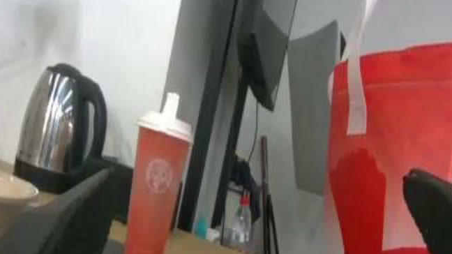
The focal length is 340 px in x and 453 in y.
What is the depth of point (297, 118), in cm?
200.3
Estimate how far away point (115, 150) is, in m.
0.929
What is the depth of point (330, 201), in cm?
37.6
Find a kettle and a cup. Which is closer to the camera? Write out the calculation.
Kettle: pixel (51, 155), depth ≈ 80.7 cm
Cup: pixel (166, 137), depth ≈ 48.2 cm
Depths: 48.2 < 80.7
Answer: cup
